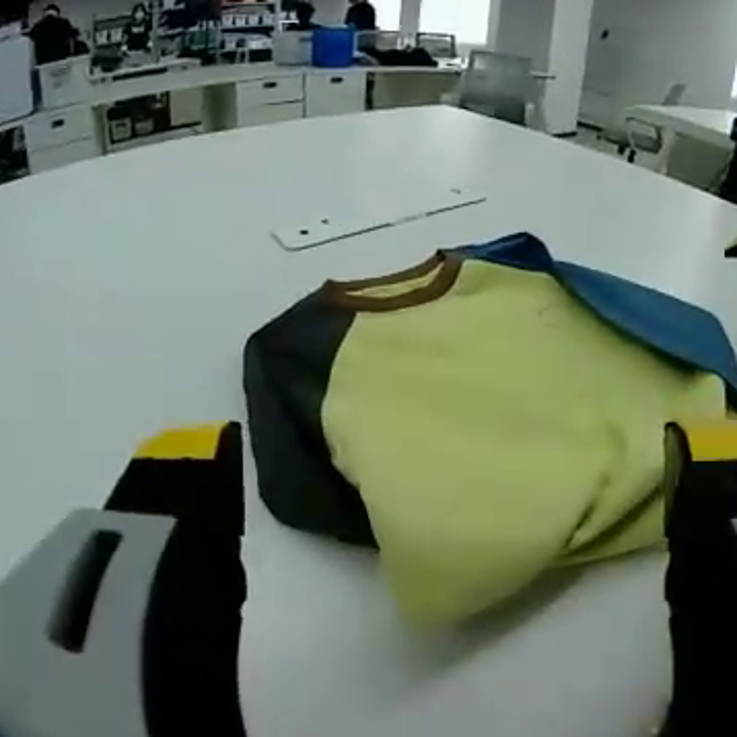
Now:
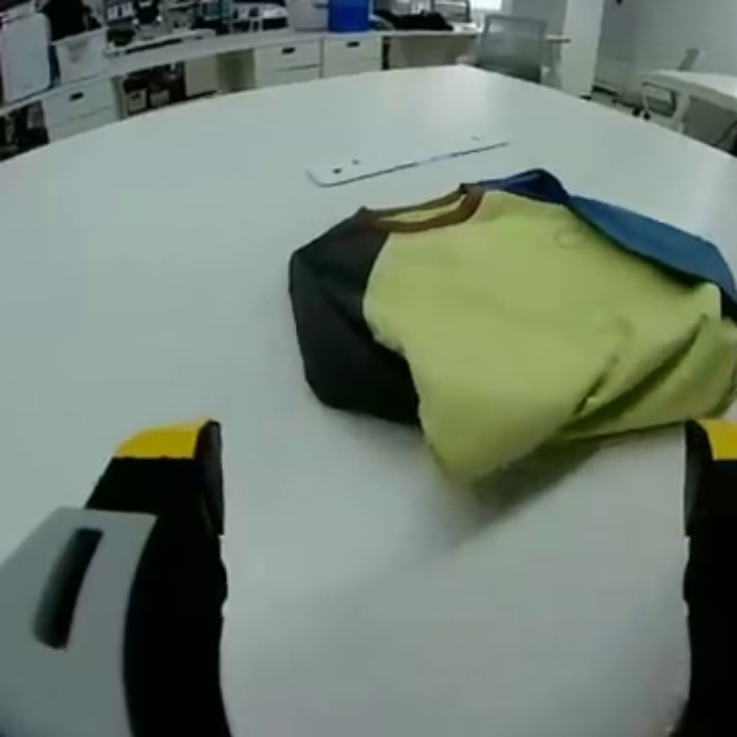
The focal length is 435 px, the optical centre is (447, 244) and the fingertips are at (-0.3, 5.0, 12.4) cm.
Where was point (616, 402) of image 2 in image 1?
[606, 533]
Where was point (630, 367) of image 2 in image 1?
[623, 490]
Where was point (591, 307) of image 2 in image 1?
[578, 406]
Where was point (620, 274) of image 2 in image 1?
[611, 362]
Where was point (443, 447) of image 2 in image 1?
[404, 600]
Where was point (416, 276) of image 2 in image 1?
[385, 367]
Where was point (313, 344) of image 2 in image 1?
[267, 450]
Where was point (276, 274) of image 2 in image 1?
[233, 362]
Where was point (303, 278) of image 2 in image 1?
[258, 371]
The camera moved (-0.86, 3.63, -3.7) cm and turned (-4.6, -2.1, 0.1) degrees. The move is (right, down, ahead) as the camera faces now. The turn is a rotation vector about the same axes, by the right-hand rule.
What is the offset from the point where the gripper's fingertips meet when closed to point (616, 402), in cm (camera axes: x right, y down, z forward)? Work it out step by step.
Same point in image 1: (606, 533)
Lens distortion: too large to triangulate
Depth by eye ≈ 21.0 cm
Right of the camera ≈ 9.1 cm
Down from the camera ≈ 8.5 cm
From the fingertips = (right, down, depth) - fingertips = (9.1, 8.5, 21.0) - (-0.3, 5.0, 12.4) = (9.4, 3.5, 8.6) cm
Between the fingers? no
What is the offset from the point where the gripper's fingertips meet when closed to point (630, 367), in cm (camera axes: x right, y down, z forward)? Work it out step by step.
Same point in image 1: (623, 490)
Lens distortion: too large to triangulate
Depth by eye ≈ 21.1 cm
Right of the camera ≈ 9.8 cm
Down from the camera ≈ 6.6 cm
From the fingertips = (right, down, depth) - fingertips = (9.8, 6.6, 21.1) - (-0.3, 5.0, 12.4) = (10.1, 1.6, 8.7) cm
Between the fingers? no
